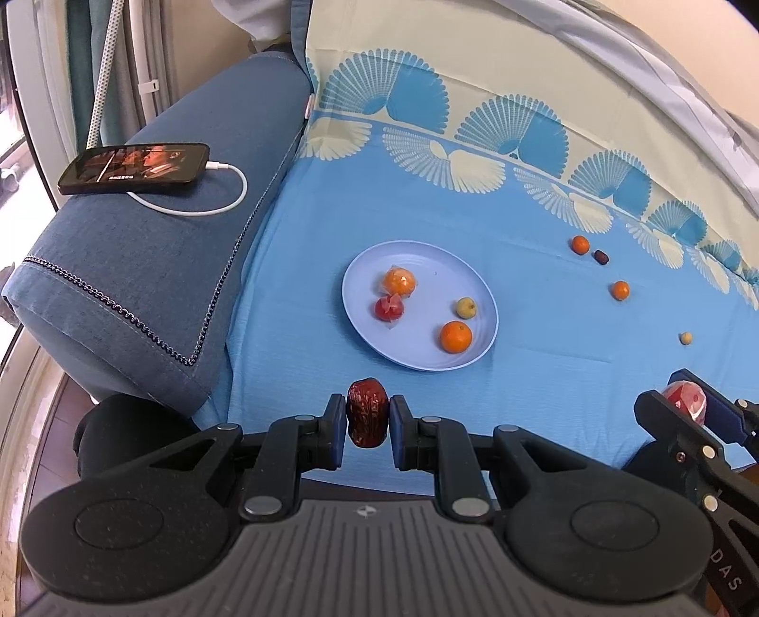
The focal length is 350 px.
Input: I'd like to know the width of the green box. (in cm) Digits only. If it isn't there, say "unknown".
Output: unknown
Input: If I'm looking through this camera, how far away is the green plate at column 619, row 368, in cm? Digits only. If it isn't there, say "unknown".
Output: unknown
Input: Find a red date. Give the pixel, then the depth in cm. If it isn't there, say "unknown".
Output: column 366, row 412, 13.1cm
